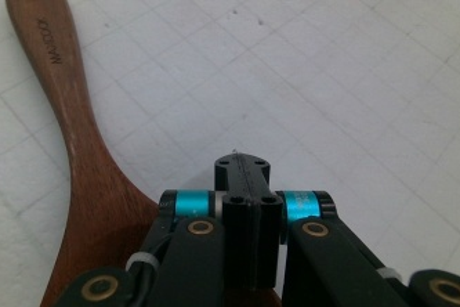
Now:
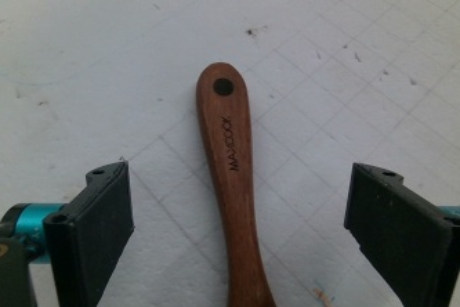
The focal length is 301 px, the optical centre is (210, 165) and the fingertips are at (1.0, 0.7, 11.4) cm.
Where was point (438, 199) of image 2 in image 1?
[259, 130]
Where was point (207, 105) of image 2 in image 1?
[18, 9]
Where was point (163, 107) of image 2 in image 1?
out of view
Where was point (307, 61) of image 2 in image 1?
out of view
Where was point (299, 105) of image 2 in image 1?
[134, 36]
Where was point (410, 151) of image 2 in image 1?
[242, 84]
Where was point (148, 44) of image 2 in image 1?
out of view
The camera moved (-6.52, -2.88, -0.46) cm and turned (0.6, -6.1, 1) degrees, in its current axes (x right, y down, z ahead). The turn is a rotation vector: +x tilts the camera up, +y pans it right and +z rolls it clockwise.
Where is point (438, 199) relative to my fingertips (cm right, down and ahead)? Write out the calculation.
Match in image 1: (259, 130)
Lens distortion: small
Without the rotation = (259, 130) rotated by (-0.6, 6.1, -1) degrees = (292, 131)
Parallax in x = 292 - 438 = -146 px
Pixels from centre = 292 - 210 = 82 px
Depth = (focal length * move right - pixels from centre * move ahead) / parallax = (301 * (-6.52) - 82 * (-0.46)) / (-146) = (-1962.52 - (-37.72)) / (-146) = -1924.8 / (-146) = 13.2 cm
Right of the camera = (x - centre x) * depth / focal length = (438 - 210) * 13.2 / 301 = 10.0 cm
Down from the camera = (y - centre y) * depth / focal length = (199 - 165) * 13.2 / 301 = 1.5 cm
Offset = (right, down, depth) - fingertips = (10.0, 1.5, 13.2) - (1.0, 0.7, 11.4) = (9.0, 0.8, 1.8) cm
Between the fingers? no
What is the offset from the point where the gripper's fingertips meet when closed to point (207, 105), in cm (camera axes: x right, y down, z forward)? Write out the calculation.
Match in image 1: (18, 9)
Lens distortion: small
Without the rotation = (18, 9) rotated by (-0.6, 6.1, -1) degrees = (59, 25)
Parallax in x = 59 - 207 = -148 px
Pixels from centre = 59 - 210 = -151 px
Depth = (focal length * move right - pixels from centre * move ahead) / parallax = (301 * (-6.52) - (-151) * (-0.46)) / (-148) = (-1962.52 - 69.46) / (-148) = -2031.98 / (-148) = 13.7 cm
Right of the camera = (x - centre x) * depth / focal length = (207 - 210) * 13.7 / 301 = -0.1 cm
Down from the camera = (y - centre y) * depth / focal length = (105 - 165) * 13.7 / 301 = -2.7 cm
Offset = (right, down, depth) - fingertips = (-0.1, -2.7, 13.7) - (1.0, 0.7, 11.4) = (-1.1, -3.4, 2.3) cm
Between the fingers? no
